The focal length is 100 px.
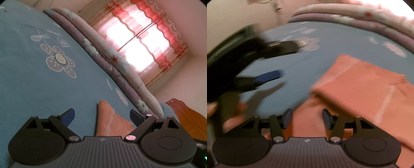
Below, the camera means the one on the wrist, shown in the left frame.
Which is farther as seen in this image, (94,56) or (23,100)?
(94,56)

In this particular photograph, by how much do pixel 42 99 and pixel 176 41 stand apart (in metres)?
2.957

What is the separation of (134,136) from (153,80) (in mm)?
2473

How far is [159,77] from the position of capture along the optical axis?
2.150 metres

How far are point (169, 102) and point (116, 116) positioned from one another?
1.625 metres

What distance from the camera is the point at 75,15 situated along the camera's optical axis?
2.399ft

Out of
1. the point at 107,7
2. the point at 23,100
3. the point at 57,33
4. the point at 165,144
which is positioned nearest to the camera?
the point at 165,144

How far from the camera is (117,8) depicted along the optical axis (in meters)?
1.798

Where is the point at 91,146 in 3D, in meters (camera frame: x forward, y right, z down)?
(0.052, -0.007, 0.038)

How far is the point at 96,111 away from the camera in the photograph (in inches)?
11.06

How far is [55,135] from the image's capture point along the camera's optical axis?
0.058 meters

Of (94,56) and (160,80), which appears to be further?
(160,80)

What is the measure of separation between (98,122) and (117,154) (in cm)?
19.0

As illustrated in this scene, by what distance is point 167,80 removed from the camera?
2.170 metres

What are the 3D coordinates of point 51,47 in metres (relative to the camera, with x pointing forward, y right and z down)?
(0.305, -0.195, -0.150)

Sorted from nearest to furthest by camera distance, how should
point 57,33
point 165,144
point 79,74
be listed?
point 165,144, point 79,74, point 57,33

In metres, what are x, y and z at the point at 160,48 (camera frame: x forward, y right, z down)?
(1.972, 1.466, -0.962)

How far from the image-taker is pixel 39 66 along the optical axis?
0.196 meters

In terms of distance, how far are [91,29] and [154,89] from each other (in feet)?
7.284

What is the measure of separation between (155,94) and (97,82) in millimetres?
2181

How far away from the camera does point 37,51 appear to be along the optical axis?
0.219m

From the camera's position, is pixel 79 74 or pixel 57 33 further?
pixel 57 33

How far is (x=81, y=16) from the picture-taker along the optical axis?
1.877m
